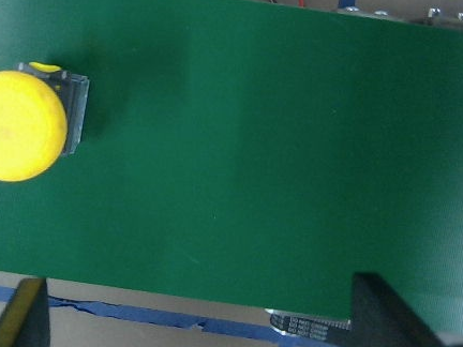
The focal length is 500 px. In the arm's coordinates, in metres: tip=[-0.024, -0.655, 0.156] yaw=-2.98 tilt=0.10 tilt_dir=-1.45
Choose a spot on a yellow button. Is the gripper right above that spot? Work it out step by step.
Yellow button: pixel (11, 120)
Going straight down, the gripper lands at: (183, 222)
Error right in the picture: about -0.066 m
Error up in the picture: about 0.054 m
Picture right, in the arm's axes = (cos(yaw), sin(yaw)) = (cos(-2.98), sin(-2.98)) = (-0.987, -0.161)
Picture up, in the arm's axes = (-sin(yaw), cos(yaw)) = (0.161, -0.987)
Move = error right * picture right + error up * picture up = -0.066 * (-0.987, -0.161) + 0.054 * (0.161, -0.987) = (0.074, -0.043) m
Target = tip + move = (-0.024, -0.655) + (0.074, -0.043) = (0.050, -0.698) m
Length of the move = sqrt(0.074^2 + (-0.043)^2) = 0.086 m
Lined up (within 0.02 m)? 0.086 >= 0.02, so no
